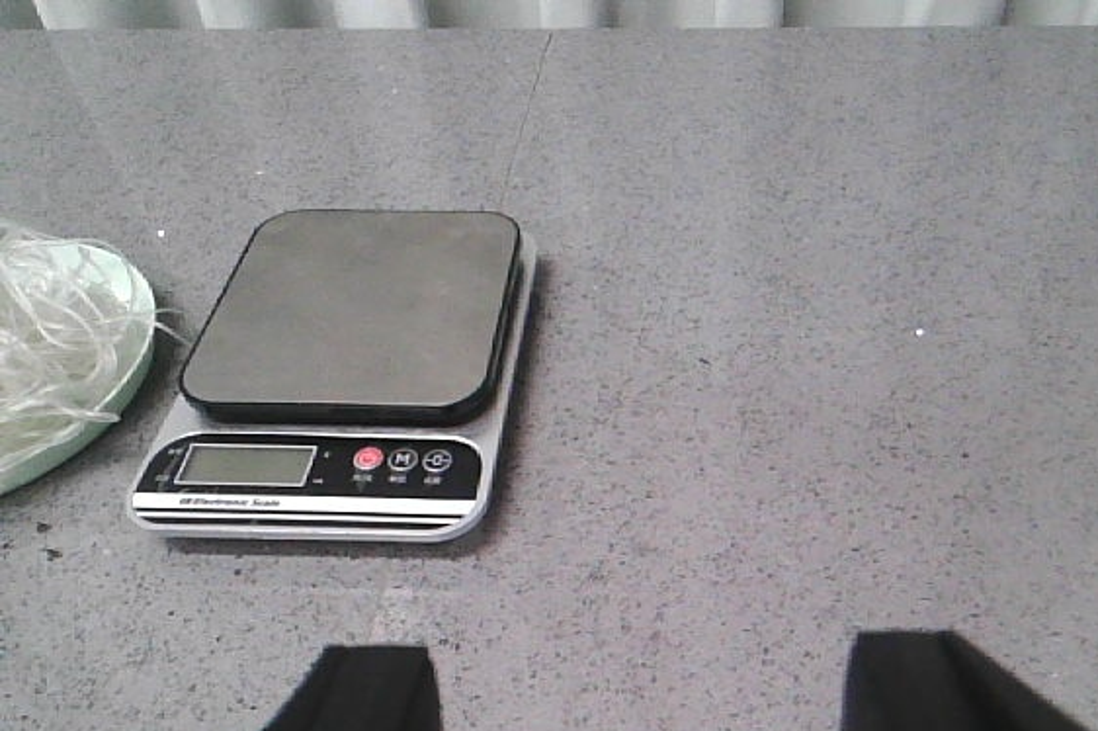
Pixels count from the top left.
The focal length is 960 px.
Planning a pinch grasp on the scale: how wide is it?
14.2 centimetres
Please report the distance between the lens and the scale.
40.7 centimetres
